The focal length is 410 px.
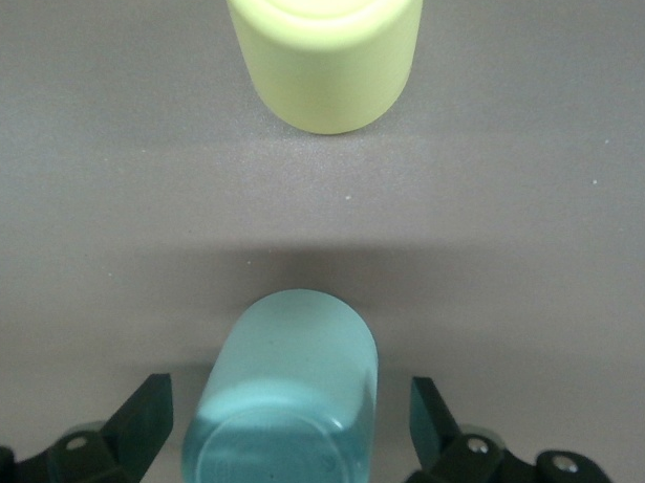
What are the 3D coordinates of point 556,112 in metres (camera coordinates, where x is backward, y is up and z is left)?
(-0.183, 0.059, -0.106)

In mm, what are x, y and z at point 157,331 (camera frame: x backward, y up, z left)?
(-200, -44, 81)

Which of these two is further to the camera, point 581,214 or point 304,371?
point 581,214

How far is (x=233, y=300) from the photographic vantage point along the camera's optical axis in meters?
0.197

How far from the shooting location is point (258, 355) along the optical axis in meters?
0.133

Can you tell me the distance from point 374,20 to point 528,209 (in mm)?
123

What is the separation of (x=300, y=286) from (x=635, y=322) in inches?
6.26

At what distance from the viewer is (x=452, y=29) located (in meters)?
0.181

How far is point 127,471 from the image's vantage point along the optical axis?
115 mm

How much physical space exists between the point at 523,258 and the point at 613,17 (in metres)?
0.113

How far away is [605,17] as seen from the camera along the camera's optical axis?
17.8cm

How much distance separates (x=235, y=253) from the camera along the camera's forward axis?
0.638 ft

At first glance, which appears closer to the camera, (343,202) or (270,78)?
(270,78)

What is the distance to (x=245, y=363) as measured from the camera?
0.428 feet

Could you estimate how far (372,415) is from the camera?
14.1 cm

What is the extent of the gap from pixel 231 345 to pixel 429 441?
0.076 meters

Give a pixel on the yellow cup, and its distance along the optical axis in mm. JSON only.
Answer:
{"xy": [325, 49], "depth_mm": 110}
